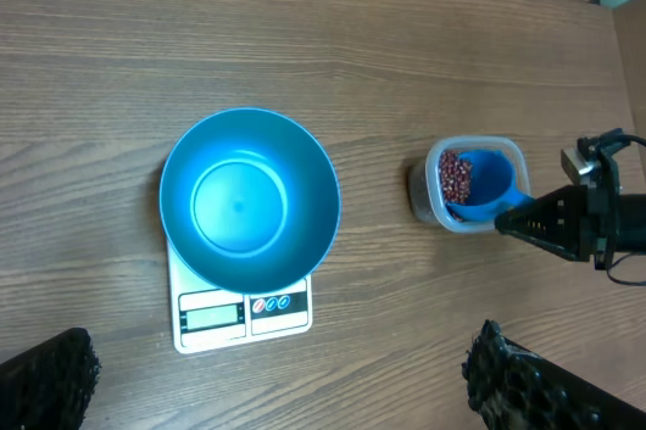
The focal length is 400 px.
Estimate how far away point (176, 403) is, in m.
0.403
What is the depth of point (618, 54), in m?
0.770
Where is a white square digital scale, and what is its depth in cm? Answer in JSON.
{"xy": [222, 319], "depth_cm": 41.3}
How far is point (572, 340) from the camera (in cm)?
62.7
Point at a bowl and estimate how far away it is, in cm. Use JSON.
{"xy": [249, 188], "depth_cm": 42.0}
